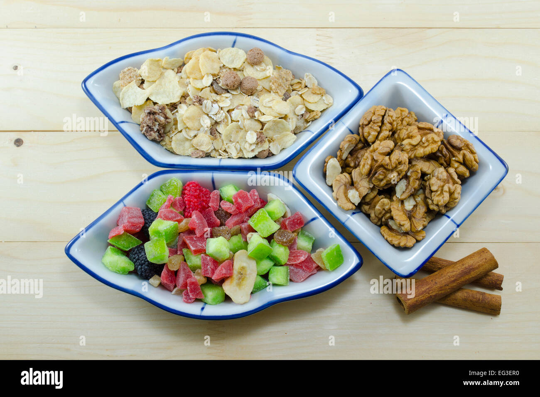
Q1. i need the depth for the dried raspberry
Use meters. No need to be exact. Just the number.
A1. 0.36

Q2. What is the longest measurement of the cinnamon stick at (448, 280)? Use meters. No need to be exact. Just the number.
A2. 0.07

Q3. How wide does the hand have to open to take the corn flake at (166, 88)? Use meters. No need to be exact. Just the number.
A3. 0.02

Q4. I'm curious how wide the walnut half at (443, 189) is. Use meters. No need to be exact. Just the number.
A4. 0.02

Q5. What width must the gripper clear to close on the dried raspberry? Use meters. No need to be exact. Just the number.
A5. 0.02

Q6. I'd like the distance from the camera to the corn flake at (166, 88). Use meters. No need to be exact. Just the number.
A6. 0.39

